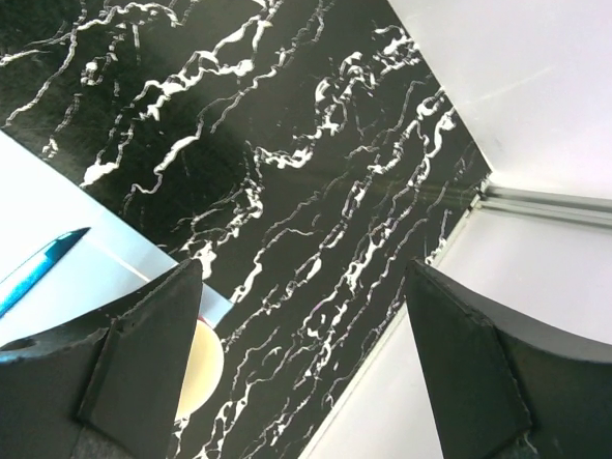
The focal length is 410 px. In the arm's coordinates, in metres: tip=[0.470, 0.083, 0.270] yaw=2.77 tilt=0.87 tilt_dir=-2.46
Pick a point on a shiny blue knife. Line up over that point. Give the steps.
Shiny blue knife: pixel (10, 290)
Going straight down, the gripper lands at: (161, 203)
Error right in the picture ≈ -0.120 m
Error up in the picture ≈ -0.062 m
Picture right, in the arm's axes = (cos(yaw), sin(yaw)) = (cos(2.77), sin(2.77)) = (-0.932, 0.363)
Picture up, in the arm's axes = (-sin(yaw), cos(yaw)) = (-0.363, -0.932)
Move = error right × picture right + error up × picture up = -0.120 × (-0.932, 0.363) + (-0.062) × (-0.363, -0.932) = (0.134, 0.014) m
New position = tip + move = (0.470, 0.083) + (0.134, 0.014) = (0.604, 0.097) m
Length of the move = √(0.134² + 0.014²) = 0.135 m
Lined up before the move (within 0.02 m)? 0.135 ≥ 0.02, so no
